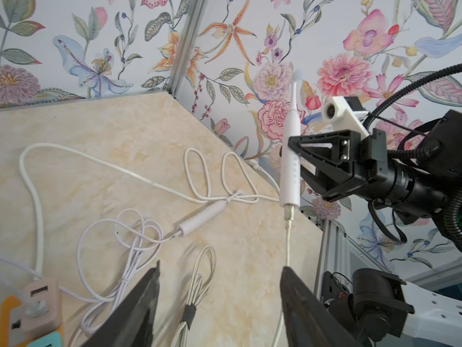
The in-plane displacement between the gripper axis and the adapter near (43, 302) amounts to 173 mm to the left and 105 mm down.
The approach-axis offset between the TCP and the toothbrush near (288, 168) is 157 mm.
In the gripper's forward direction, the gap from the tips to the adapter near (43, 302) measures 51 mm.
The left/right gap between the gripper fingers and the toothbrush near (288, 168) measures 84 mm to the right.
